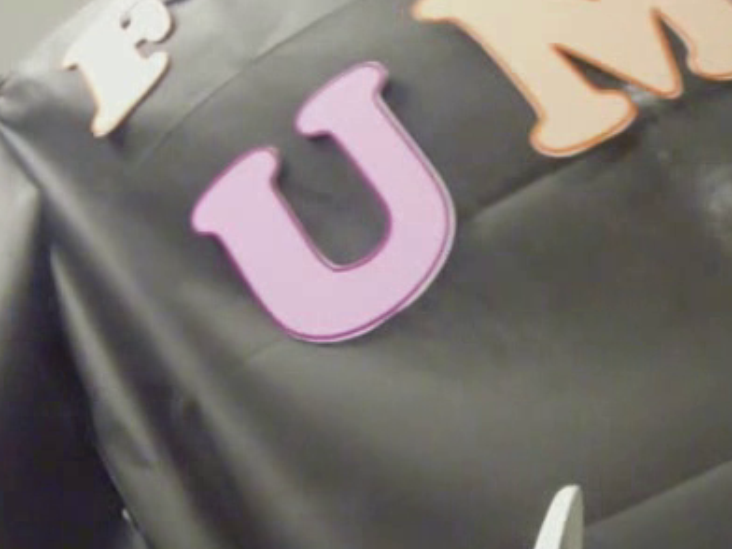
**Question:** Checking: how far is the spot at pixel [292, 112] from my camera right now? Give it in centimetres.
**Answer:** Maybe 73.5cm.

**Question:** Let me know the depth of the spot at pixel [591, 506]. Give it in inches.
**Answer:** Roughly 17.5in.

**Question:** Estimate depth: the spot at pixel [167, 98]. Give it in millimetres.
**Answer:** Roughly 879mm from the viewpoint.

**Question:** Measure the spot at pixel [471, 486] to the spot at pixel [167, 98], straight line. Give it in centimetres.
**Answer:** The distance is about 78.7cm.

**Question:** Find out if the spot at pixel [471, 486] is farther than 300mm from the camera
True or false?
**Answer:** true

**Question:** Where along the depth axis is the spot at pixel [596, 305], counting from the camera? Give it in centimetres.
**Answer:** 50.0cm.

